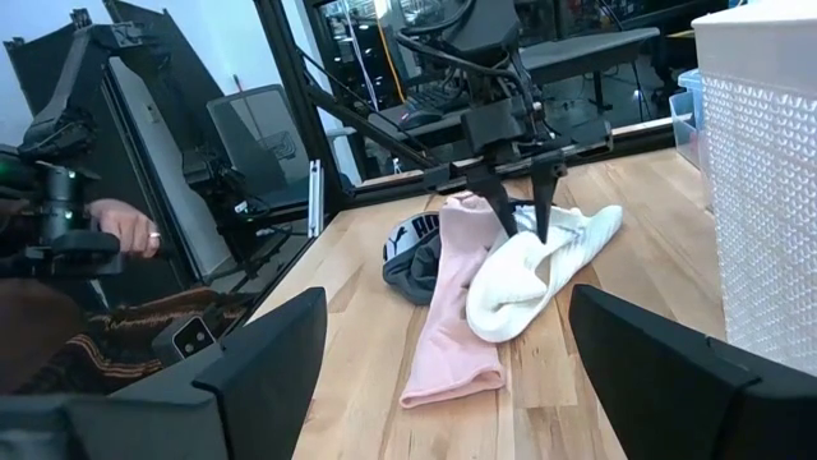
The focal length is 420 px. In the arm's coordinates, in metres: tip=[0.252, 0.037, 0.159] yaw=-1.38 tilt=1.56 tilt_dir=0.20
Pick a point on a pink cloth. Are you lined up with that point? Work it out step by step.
Pink cloth: pixel (457, 369)
Spot straight below the gripper: below the image
Error right in the image ≈ -0.020 m
Error up in the image ≈ 0.171 m
Image right, in the arm's axes = (cos(yaw), sin(yaw)) = (cos(-1.38), sin(-1.38)) = (0.190, -0.982)
Image up, in the arm's axes = (-sin(yaw), cos(yaw)) = (0.982, 0.190)
Move = error right * image right + error up * image up = -0.020 * (0.190, -0.982) + 0.171 * (0.982, 0.190) = (0.164, 0.052) m
Goal = tip + move = (0.252, 0.037) + (0.164, 0.052) = (0.416, 0.089) m
Distance to move = sqrt(0.164^2 + 0.052^2) = 0.172 m
Lined up (within 0.02 m)? 0.172 >= 0.02, so no
